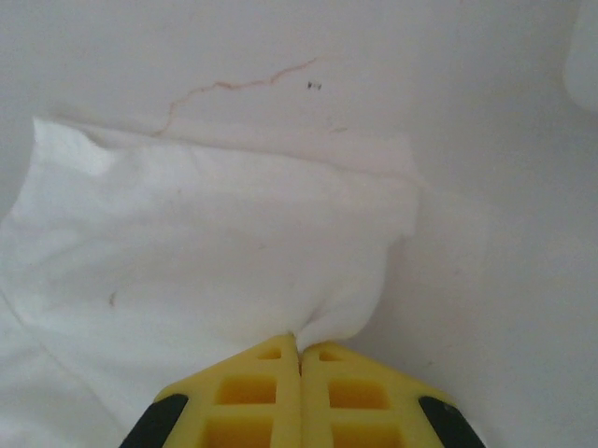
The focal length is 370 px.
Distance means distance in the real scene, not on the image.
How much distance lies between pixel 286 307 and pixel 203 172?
0.073 meters

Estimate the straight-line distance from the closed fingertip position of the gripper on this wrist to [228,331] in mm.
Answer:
83

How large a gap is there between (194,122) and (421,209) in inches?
4.48

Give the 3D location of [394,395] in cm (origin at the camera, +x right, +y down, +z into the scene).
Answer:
(1.8, 3.2, 6.8)

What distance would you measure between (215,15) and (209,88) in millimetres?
33

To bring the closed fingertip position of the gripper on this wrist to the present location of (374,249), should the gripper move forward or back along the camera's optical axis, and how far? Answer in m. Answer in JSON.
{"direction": "forward", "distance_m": 0.076}

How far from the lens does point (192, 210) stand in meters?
0.173

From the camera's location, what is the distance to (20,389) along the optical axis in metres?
0.183

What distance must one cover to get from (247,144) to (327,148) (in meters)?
0.038

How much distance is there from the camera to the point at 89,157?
0.174m

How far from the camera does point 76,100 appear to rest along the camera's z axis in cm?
17.8

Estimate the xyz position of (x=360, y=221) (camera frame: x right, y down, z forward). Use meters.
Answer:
(0.029, -0.001, 0.169)

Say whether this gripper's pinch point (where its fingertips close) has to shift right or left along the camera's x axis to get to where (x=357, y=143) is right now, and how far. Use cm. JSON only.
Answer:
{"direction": "right", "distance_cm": 2.6}

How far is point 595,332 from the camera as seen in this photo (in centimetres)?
16.6

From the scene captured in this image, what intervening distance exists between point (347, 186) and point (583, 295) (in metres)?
0.119

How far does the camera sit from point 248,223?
0.173 metres

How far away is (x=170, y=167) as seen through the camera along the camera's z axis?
0.560 feet

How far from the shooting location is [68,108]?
0.179 m

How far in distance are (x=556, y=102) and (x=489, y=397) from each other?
5.44 inches

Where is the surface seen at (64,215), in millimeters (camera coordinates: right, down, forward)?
(-114, -4, 178)

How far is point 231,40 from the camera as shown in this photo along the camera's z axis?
0.557 feet

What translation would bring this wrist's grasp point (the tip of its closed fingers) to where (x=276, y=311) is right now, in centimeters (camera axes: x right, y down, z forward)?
(-1.1, 0.6, 7.3)
